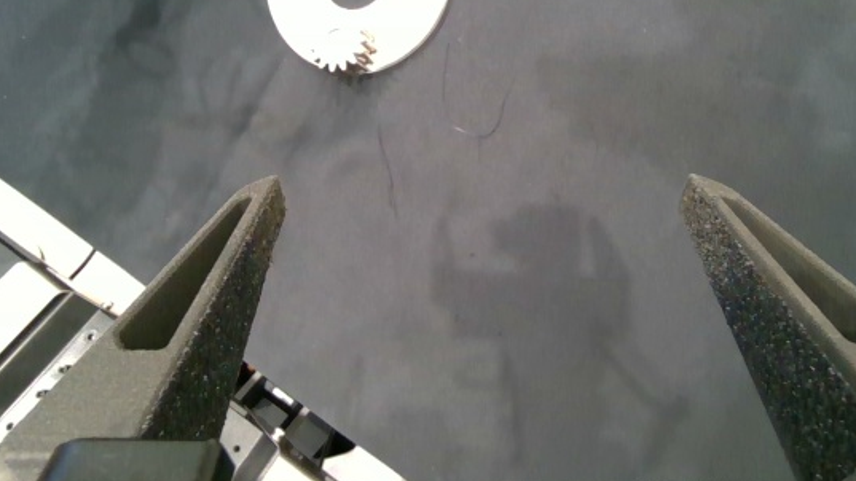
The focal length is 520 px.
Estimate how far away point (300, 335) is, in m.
0.39
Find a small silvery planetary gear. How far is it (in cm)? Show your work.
Position in the image: (343, 53)
Edges: (313, 49), (373, 53)
Size in pixels = √((373 − 313)² + (53 − 49)²) = 60 px
True size ≈ 4.3 cm
Depth = focal length × true size / size in pixels = 520 × 4.3 / 60 = 37.3 cm
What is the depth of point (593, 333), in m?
0.34
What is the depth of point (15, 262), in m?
0.47
